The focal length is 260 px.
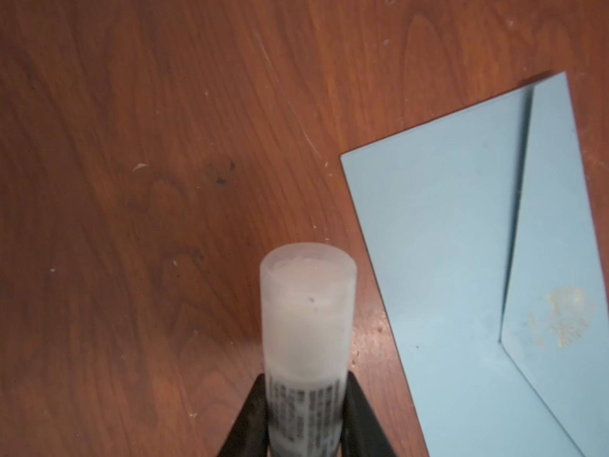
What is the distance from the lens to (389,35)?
0.403 ft

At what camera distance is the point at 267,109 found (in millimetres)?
122

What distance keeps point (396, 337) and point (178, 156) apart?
0.445 feet

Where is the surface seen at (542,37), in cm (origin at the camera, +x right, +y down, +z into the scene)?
(11.4, -8.6, 12.6)

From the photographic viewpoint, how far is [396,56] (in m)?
0.12

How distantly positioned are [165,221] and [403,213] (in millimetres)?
115

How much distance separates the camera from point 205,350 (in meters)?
0.13

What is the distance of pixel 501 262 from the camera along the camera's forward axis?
13.0 centimetres

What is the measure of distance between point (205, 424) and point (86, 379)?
0.06 meters

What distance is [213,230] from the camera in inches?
4.89

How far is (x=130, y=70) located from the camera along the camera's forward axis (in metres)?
0.12

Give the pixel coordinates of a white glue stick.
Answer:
[307,316]

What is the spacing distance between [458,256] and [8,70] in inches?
8.74

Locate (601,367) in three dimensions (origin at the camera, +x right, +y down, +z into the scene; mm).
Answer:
(163, 71, 137)

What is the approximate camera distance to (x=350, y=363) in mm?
131
